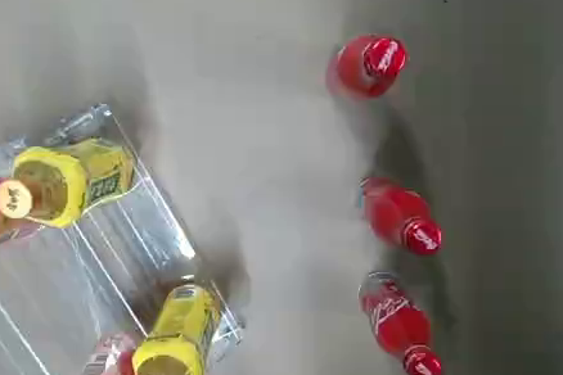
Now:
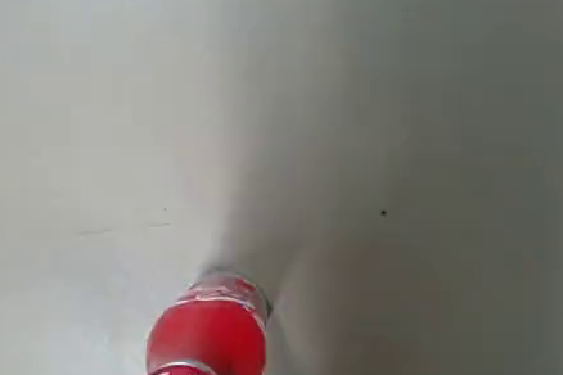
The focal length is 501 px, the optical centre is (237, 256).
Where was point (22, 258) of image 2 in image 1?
[219, 59]
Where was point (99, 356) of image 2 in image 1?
[273, 117]
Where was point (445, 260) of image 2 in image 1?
[487, 27]
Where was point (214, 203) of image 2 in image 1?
[340, 7]
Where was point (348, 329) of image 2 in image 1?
[427, 80]
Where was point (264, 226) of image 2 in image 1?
[372, 19]
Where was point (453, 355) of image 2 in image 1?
[492, 89]
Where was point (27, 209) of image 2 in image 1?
[220, 26]
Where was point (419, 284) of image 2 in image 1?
[471, 45]
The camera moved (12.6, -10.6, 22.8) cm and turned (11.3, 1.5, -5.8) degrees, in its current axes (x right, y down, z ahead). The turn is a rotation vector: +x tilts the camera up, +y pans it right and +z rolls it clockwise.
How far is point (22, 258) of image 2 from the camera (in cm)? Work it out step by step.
Same point in image 1: (219, 59)
Lens distortion: small
Without the rotation = (219, 59) rotated by (-11.3, -1.5, 5.8) degrees = (221, 165)
Disparity in x = 221 - 22 = 199 px
Pixels from centre = 221 - 237 = -16 px
Depth = (focal length × move right - pixels from centre × move ahead) / disparity = (501 × 12.6 - (-16) × 22.8) / 199 = (6312.6 - (-364.8)) / 199 = 6677.4 / 199 = 33.6 cm
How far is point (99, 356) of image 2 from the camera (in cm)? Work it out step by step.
Same point in image 1: (273, 117)
Lens distortion: small
Without the rotation = (273, 117) rotated by (-11.3, -1.5, 5.8) degrees = (267, 223)
Disparity in x = 267 - 99 = 168 px
Pixels from centre = 267 - 237 = 30 px
Depth = (focal length × move right - pixels from centre × move ahead) / disparity = (501 × 12.6 - 30 × 22.8) / 168 = (6312.6 - 684) / 168 = 5628.6 / 168 = 33.5 cm
